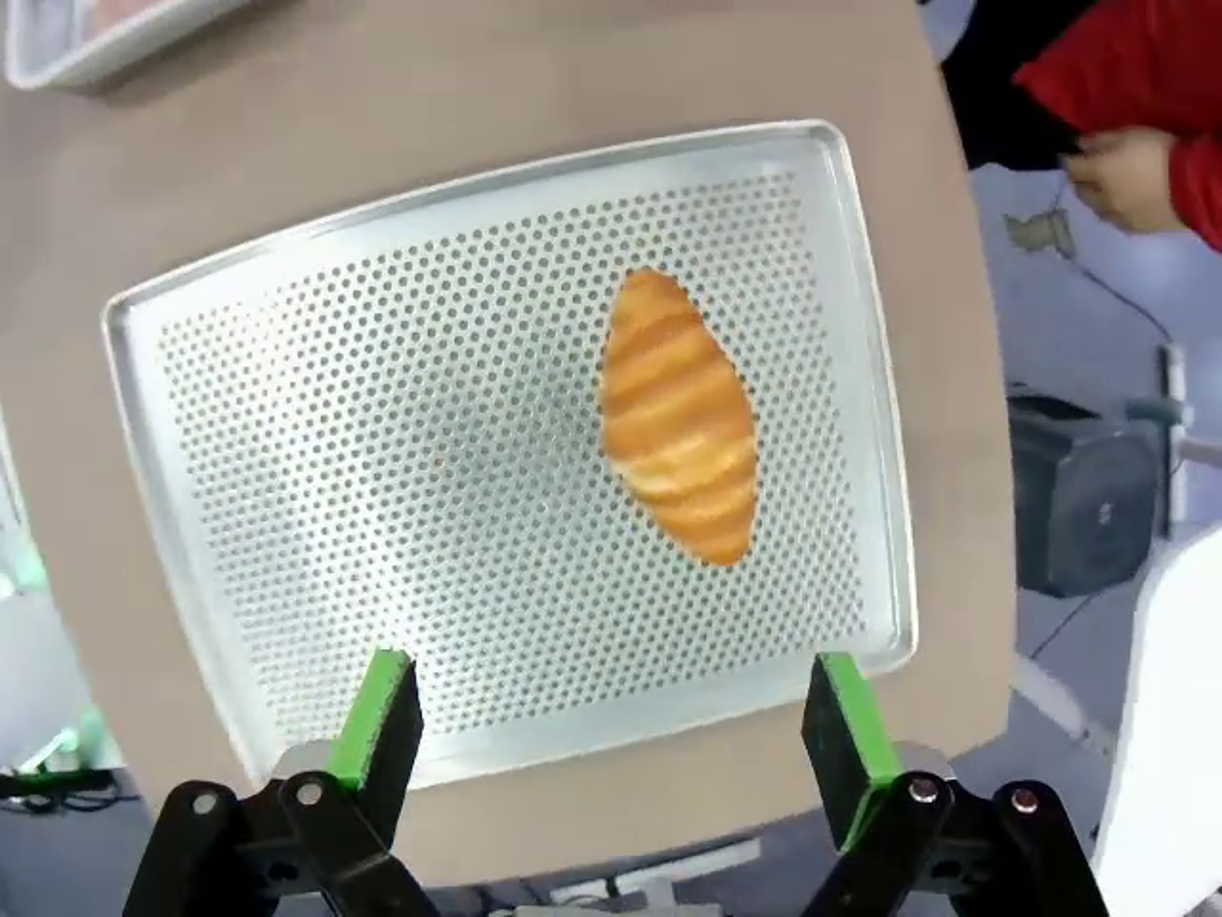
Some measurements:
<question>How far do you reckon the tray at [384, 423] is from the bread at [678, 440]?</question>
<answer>0.147 m</answer>
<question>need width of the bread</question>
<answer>0.069 m</answer>
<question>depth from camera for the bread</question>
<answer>0.302 m</answer>
